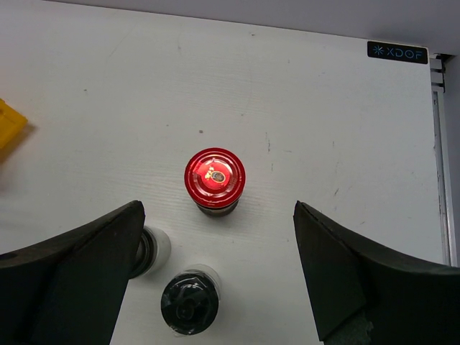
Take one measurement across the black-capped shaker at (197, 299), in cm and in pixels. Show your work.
True span ~ 6.1 cm
Edges: (161, 306), (218, 296)
Span in pixels = sqrt((218 - 161)**2 + (306 - 296)**2) = 58 px
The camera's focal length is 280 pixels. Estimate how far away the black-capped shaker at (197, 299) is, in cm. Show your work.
Distance from the camera = focal length * true span / span in pixels = 280 * 6.1 / 58 = 29.4 cm
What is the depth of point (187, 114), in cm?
46.2
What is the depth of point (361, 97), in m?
0.478
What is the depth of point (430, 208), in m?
0.436
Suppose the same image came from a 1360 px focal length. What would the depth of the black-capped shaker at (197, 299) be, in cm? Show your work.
Distance from the camera = focal length * true span / span in pixels = 1360 * 6.1 / 58 = 143.0 cm
